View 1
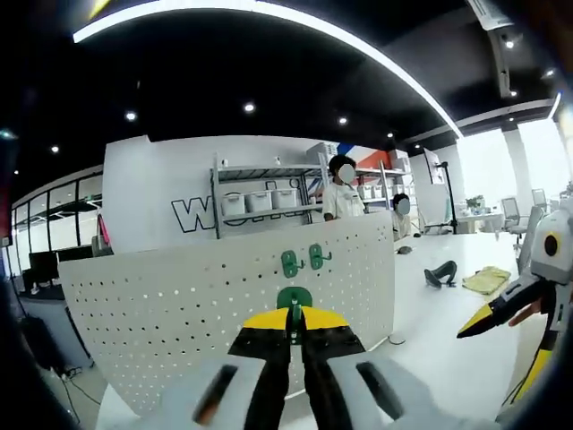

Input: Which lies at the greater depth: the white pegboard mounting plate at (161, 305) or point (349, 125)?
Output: Of the pair the white pegboard mounting plate at (161, 305) and point (349, 125), the one farther out is point (349, 125).
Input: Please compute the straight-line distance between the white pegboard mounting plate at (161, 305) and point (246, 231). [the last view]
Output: The white pegboard mounting plate at (161, 305) and point (246, 231) are 8 ft apart.
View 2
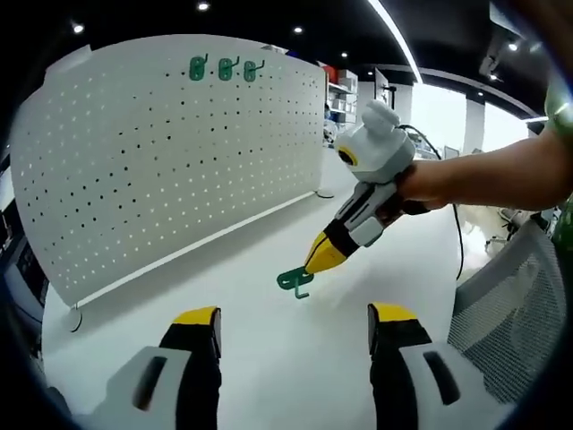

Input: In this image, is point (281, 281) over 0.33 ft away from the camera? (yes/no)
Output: yes
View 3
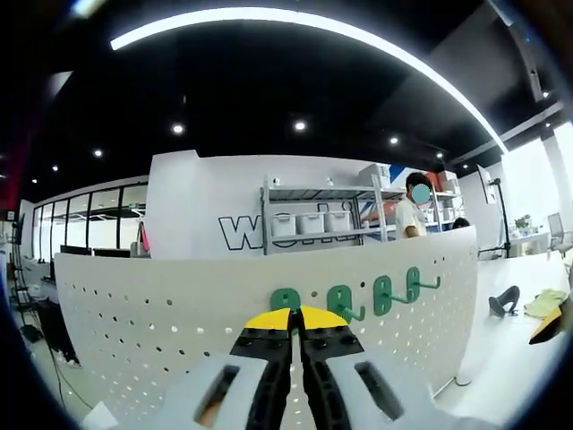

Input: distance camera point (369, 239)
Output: Along the camera's viewing axis, point (369, 239) is 9 ft out.
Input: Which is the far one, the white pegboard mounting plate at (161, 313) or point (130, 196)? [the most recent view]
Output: As for the white pegboard mounting plate at (161, 313) and point (130, 196), the farther away is point (130, 196).
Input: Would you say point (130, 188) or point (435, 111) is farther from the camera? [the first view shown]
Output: Ranking point (130, 188) and point (435, 111) by depth, the farther comes out as point (435, 111).
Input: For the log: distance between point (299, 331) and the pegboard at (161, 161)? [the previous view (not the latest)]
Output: The distance from point (299, 331) to the pegboard at (161, 161) is 1 ft.
